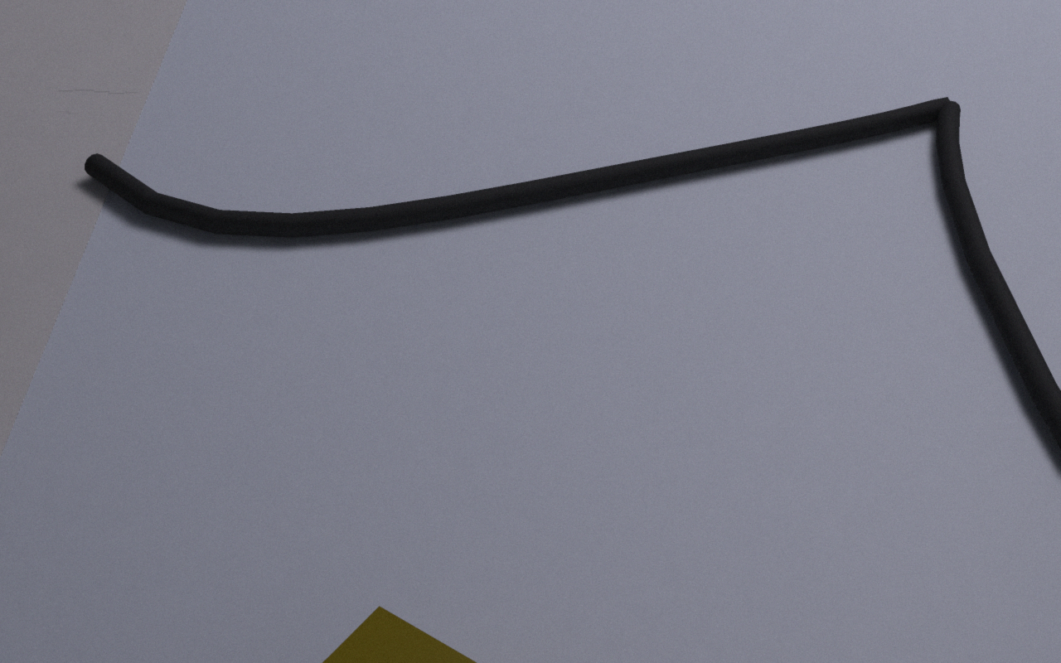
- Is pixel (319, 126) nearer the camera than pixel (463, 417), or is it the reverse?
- Pixel (463, 417).
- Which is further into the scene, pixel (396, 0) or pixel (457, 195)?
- Pixel (396, 0).
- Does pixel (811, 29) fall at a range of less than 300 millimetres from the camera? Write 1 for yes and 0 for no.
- 0
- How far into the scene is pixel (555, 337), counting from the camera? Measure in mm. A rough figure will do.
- 264 millimetres.
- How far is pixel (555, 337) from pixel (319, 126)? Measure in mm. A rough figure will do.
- 91 millimetres.
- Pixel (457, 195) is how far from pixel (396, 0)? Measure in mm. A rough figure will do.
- 102 millimetres.
